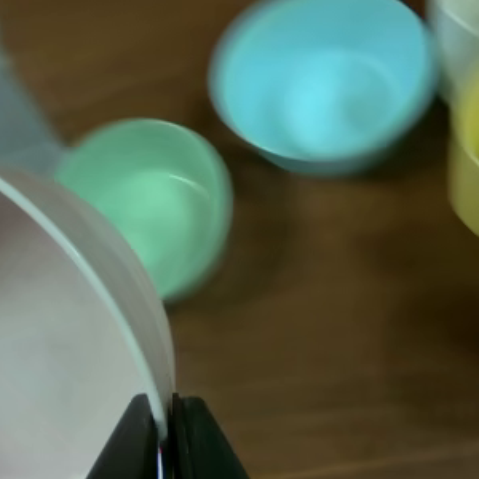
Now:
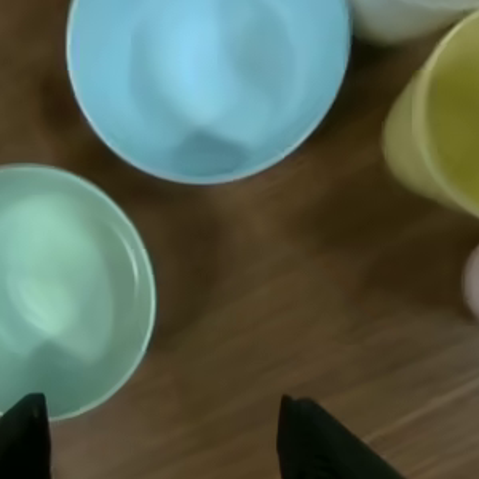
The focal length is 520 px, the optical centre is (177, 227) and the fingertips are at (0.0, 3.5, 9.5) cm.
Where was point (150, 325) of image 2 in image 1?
[202, 272]
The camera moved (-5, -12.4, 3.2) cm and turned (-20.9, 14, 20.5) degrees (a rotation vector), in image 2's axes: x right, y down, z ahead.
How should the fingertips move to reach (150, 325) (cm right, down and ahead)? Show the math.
Match in image 1: (202, 272)
Lens distortion: small
With the camera's turn undone = (202, 272) rotated by (20.9, -14, -20.5) degrees = (53, 92)
Disparity in y = 92 - 325 = -233 px
Pixels from centre = 92 - 227 = -135 px
Depth = (focal length × move down - pixels from centre × move ahead) / disparity = (520 × (-12.4) - (-135) × 3.2) / (-233) = (-6448 - (-432)) / (-233) = -6016 / (-233) = 25.8 cm
Right of the camera = (x - centre x) × depth / focal length = (150 - 177) × 25.8 / 520 = -1.3 cm
Down from the camera = (y - centre y) × depth / focal length = (325 - 227) × 25.8 / 520 = 4.9 cm
Offset = (right, down, depth) - fingertips = (-1.3, 4.9, 25.8) - (0.0, 3.5, 9.5) = (-1.3, 1.4, 16.3) cm
Between the fingers? no
